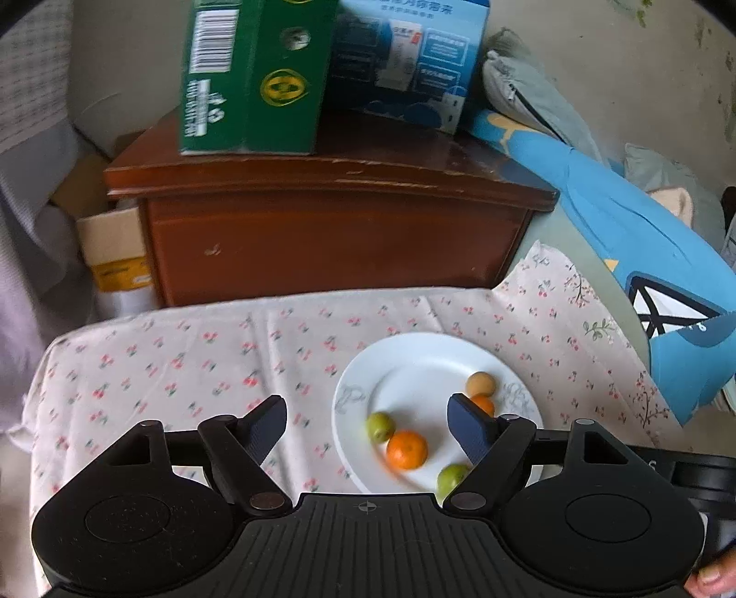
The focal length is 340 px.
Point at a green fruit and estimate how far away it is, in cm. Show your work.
Pixel: (381, 427)
Opposite edges: (375, 412), (385, 442)
Size in pixels = sqrt((385 - 375)^2 + (442 - 412)^2) = 32 px
Physical size ≈ 2.5 cm
Distance = focal length * physical size / size in pixels = 340 * 2.5 / 32 = 26.6 cm
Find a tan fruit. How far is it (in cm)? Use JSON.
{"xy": [481, 384], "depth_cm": 31.8}
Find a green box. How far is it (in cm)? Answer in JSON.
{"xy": [253, 78], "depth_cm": 20.0}
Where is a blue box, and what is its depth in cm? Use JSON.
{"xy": [405, 60], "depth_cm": 40.3}
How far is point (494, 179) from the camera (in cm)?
32.5
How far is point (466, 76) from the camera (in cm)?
40.5
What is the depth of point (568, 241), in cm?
36.4
